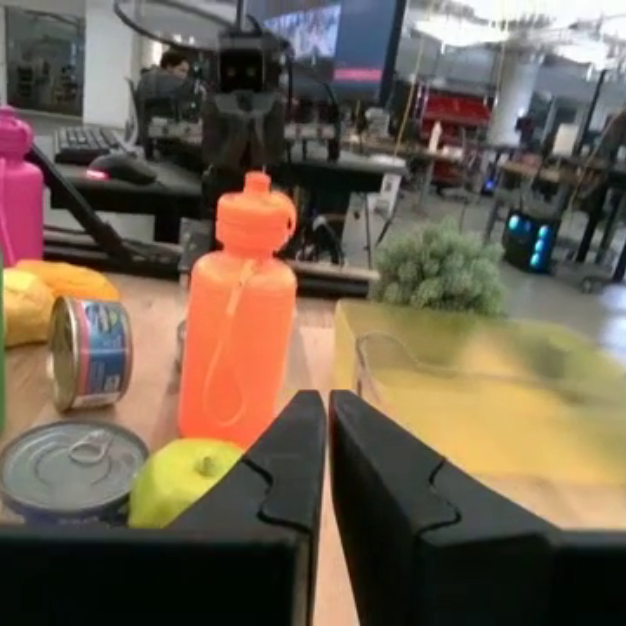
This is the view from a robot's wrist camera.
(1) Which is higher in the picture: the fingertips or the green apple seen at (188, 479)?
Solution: the fingertips
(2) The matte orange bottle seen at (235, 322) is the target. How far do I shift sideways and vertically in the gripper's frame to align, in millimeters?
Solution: left 33 millimeters, down 69 millimeters
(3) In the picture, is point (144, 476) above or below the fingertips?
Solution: below
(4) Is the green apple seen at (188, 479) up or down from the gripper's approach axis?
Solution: down
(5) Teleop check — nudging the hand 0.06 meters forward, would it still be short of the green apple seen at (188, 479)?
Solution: yes
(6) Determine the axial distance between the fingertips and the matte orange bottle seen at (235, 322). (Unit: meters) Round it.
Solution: around 0.23 meters
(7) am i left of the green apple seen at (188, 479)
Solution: no
